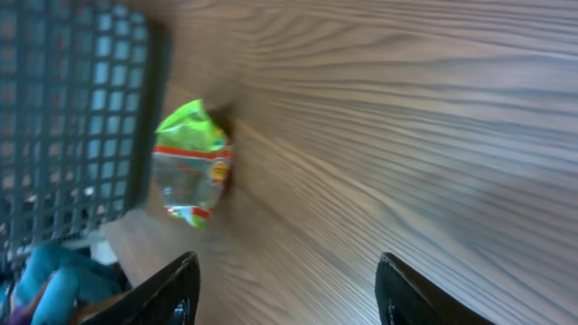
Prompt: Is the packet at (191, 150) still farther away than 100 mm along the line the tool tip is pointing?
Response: Yes.

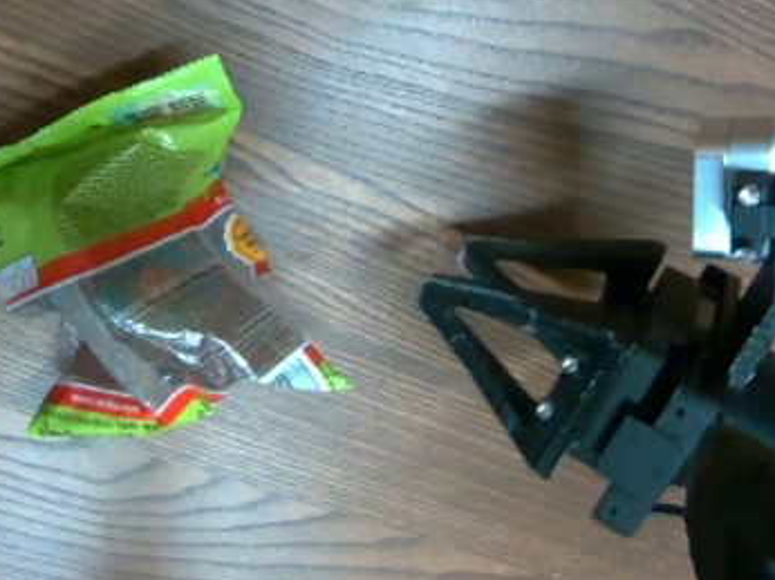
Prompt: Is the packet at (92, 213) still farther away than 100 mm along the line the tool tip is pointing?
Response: Yes.

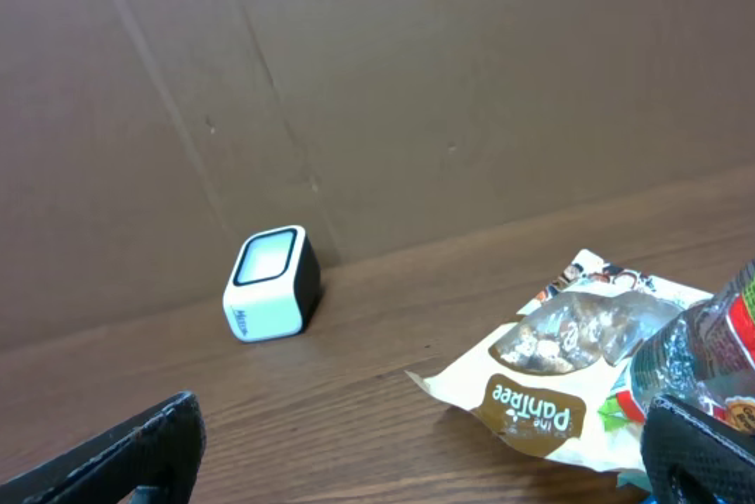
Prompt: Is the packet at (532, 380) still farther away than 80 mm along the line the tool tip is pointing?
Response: Yes.

